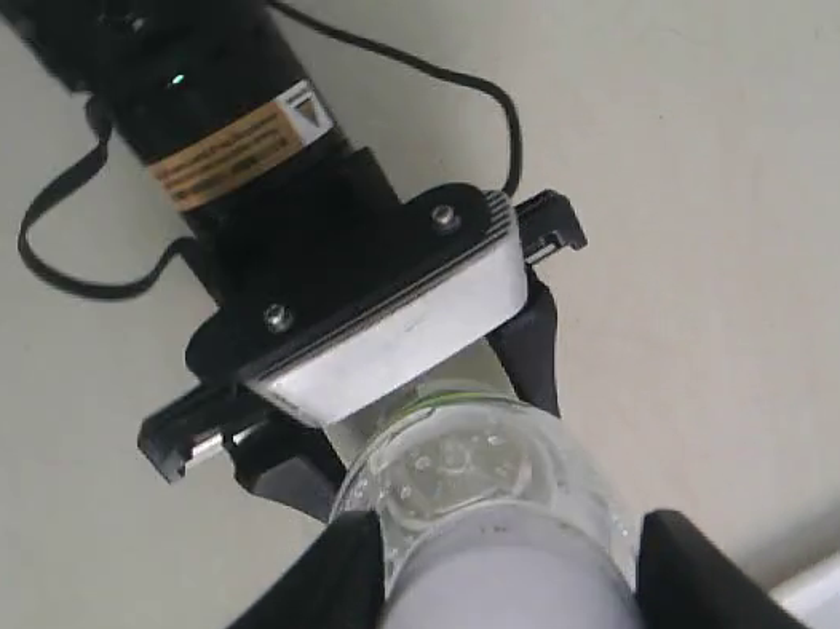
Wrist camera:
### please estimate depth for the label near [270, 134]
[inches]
approx. 8.9 in

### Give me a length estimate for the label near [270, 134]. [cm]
approx. 5.2 cm

